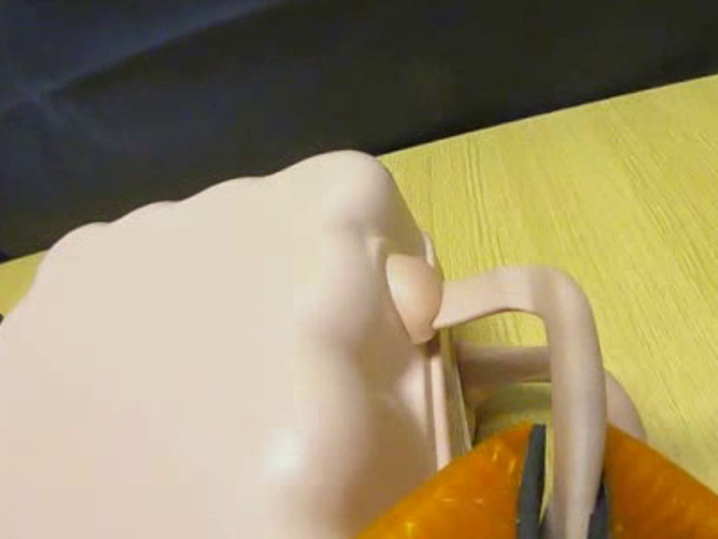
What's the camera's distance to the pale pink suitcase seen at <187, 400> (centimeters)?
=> 14.6 cm
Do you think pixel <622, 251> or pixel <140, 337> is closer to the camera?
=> pixel <140, 337>
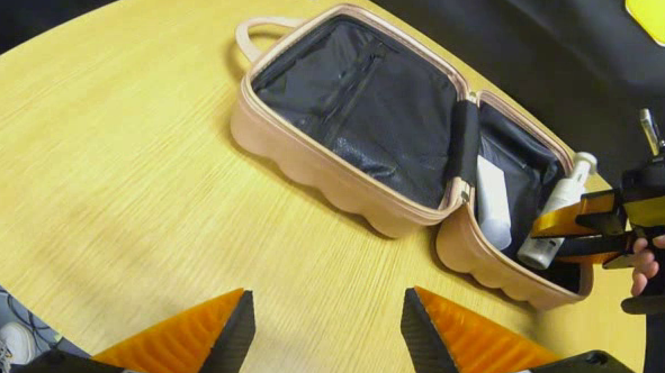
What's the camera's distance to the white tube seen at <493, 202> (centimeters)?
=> 37.7 cm
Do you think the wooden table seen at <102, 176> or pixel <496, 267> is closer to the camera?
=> the wooden table seen at <102, 176>
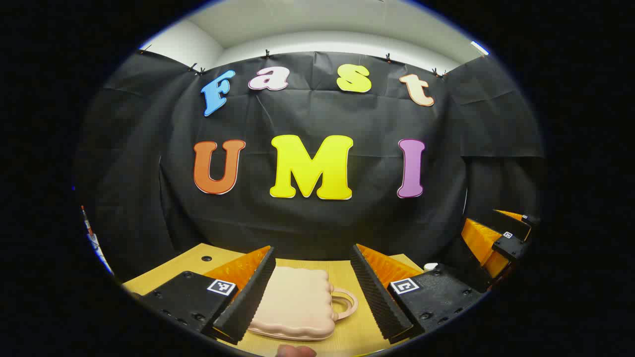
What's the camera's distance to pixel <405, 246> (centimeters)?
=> 61.3 cm
